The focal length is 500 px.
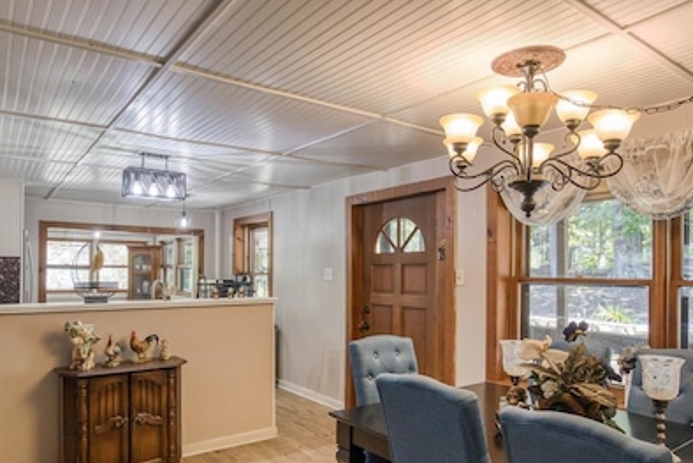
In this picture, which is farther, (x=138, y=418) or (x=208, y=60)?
(x=138, y=418)

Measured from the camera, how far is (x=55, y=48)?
1.98m

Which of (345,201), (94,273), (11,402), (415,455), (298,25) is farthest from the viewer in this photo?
(94,273)

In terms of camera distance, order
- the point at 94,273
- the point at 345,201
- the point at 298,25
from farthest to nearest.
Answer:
the point at 94,273, the point at 345,201, the point at 298,25

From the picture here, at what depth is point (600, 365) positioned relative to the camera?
1741mm

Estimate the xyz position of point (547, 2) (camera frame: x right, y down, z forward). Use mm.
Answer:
(654, -745, 1766)

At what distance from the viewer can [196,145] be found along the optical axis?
349 cm

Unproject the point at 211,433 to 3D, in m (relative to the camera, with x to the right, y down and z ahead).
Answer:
(-1.02, 1.53, 3.57)

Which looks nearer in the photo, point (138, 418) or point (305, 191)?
point (138, 418)

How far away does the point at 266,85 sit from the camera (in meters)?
2.48

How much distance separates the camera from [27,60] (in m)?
2.09

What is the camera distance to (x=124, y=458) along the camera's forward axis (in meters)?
2.94

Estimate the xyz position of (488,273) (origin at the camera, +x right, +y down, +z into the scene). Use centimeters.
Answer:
(96, 30, 352)

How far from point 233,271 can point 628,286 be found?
4.91 m

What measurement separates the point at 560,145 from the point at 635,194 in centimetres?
63

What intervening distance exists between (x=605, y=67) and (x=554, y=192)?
0.92 meters

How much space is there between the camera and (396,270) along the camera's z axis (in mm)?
4352

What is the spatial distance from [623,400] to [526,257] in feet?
3.47

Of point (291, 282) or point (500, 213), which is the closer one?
point (500, 213)

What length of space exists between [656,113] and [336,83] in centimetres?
175

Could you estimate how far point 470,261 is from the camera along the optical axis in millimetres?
3655

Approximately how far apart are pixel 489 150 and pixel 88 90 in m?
2.54

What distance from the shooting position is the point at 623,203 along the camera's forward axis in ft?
9.48
